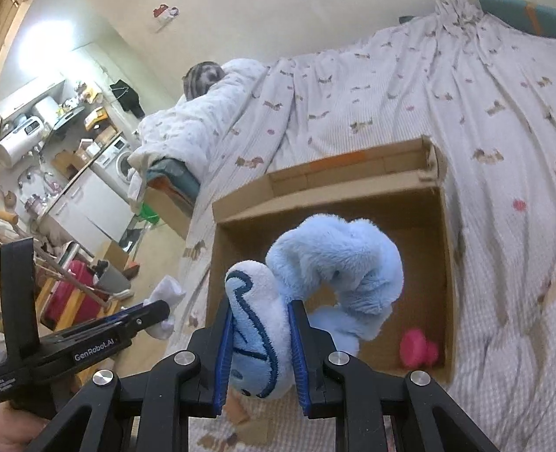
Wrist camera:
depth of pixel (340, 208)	28.8 centimetres.
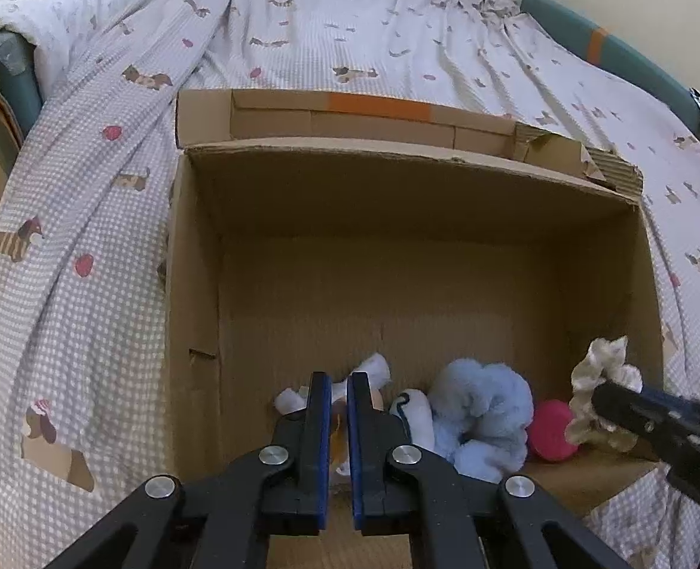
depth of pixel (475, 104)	51.8 centimetres.
